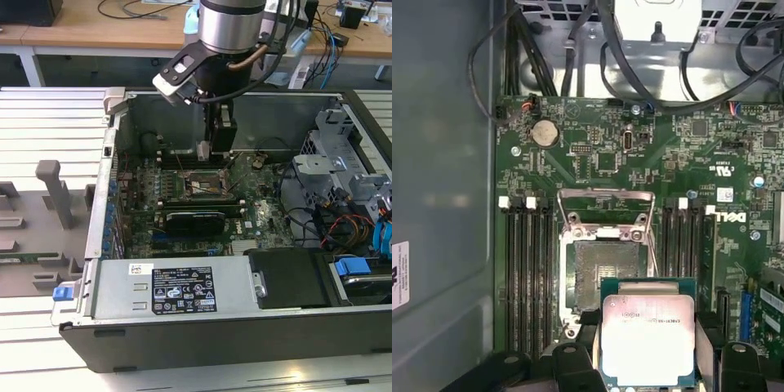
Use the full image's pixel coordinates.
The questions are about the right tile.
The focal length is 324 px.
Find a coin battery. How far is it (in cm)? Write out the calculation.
Location: (543, 132)
Edges: (535, 123), (554, 142)
Size in pixels = sqrt((554 - 535)^2 + (142 - 123)^2) = 27 px
Physical size: about 2.1 cm
Depth = focal length * physical size / size in pixels = 324 * 2.1 / 27 = 25.2 cm
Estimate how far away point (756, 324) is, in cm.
24.4
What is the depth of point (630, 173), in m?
0.263
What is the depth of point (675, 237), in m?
0.262
